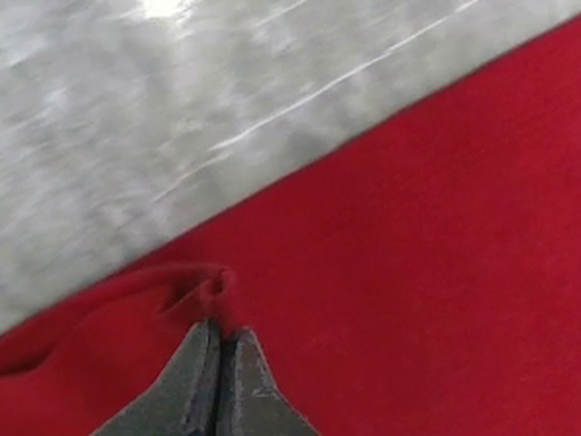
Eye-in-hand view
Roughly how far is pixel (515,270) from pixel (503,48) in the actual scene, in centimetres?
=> Estimated: 6.5 centimetres.
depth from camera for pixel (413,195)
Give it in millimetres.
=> Estimated at 216 millimetres.
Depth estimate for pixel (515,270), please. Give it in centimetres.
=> Depth: 23.1 centimetres.
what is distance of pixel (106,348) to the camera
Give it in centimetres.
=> 19.9 centimetres, roughly.
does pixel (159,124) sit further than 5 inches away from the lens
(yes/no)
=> Yes
